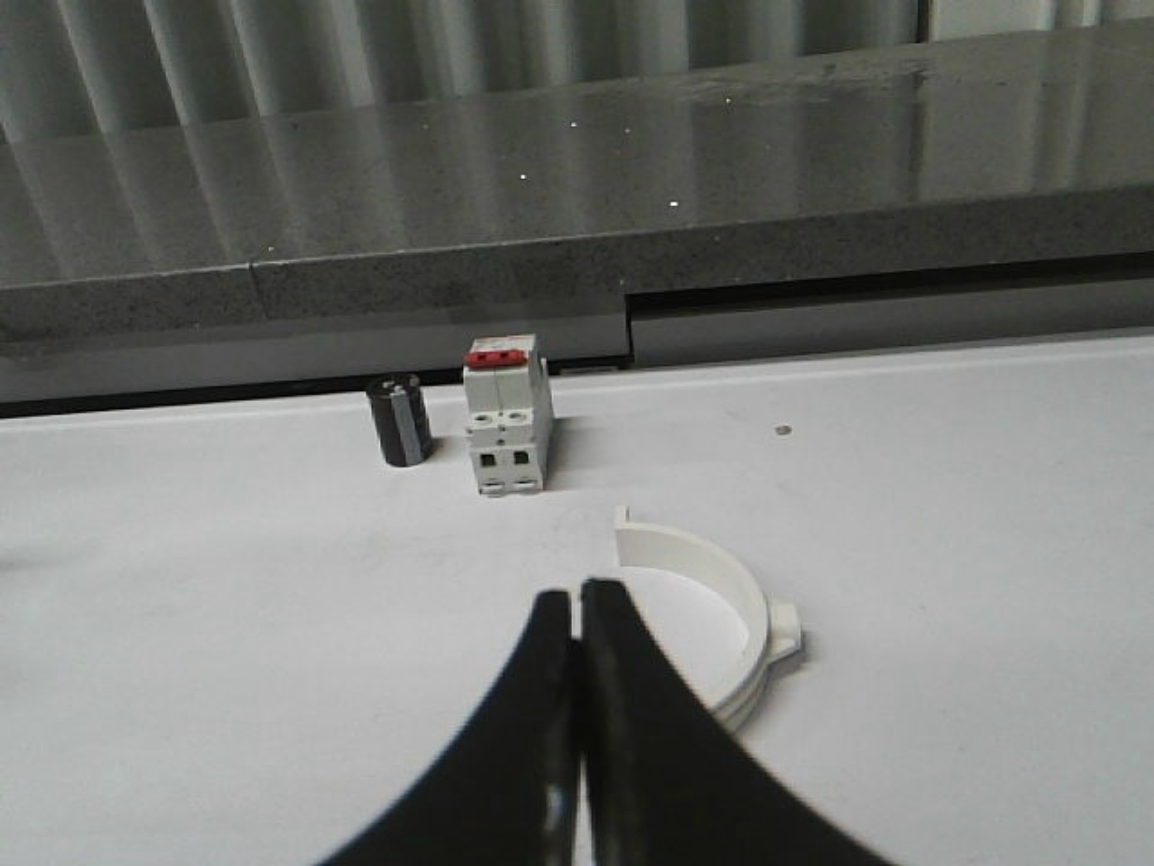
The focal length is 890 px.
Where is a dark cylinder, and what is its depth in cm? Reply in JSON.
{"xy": [393, 396], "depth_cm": 48.6}
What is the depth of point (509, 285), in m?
0.54
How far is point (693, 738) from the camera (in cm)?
7.7
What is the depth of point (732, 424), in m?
0.50
